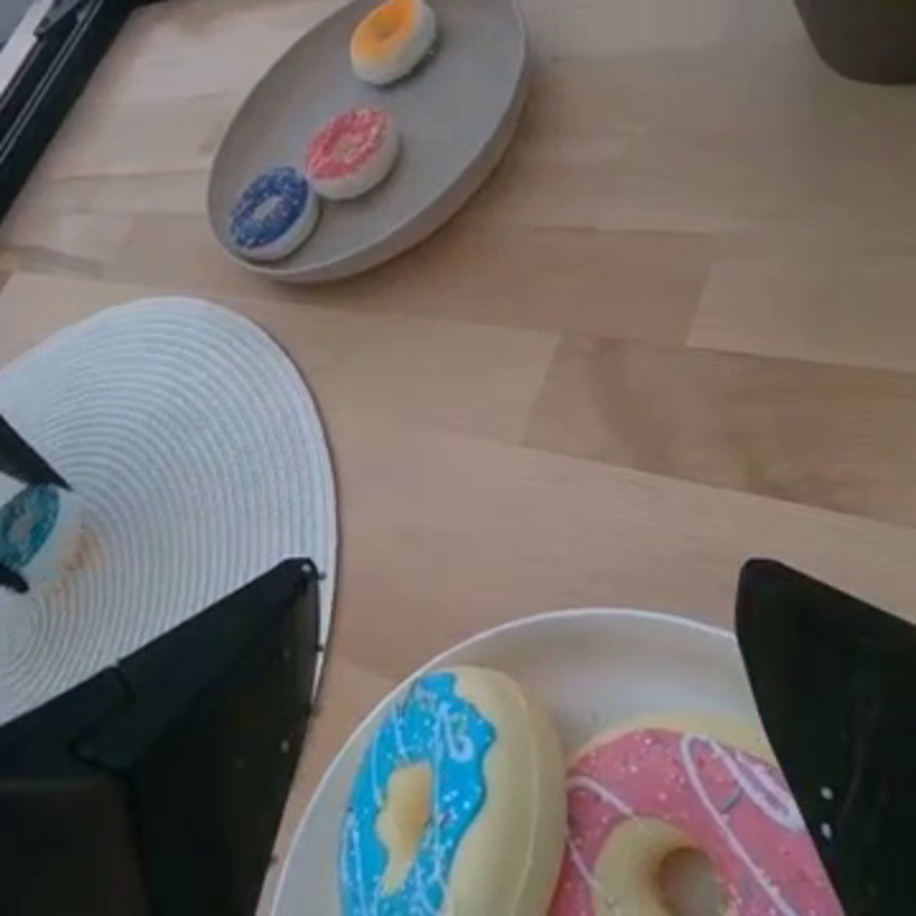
* **the white plate @ [617, 665] depth estimate:** 24 centimeters
* **the white plate @ [617, 665] side-to-side offset:** right 3 centimeters
* **sideways offset of the blue donut @ [278, 194] from fingertips:** left 11 centimeters
* **end-effector offset to the pink-iced donut @ [352, 153]:** left 7 centimeters; up 5 centimeters; forward 32 centimeters
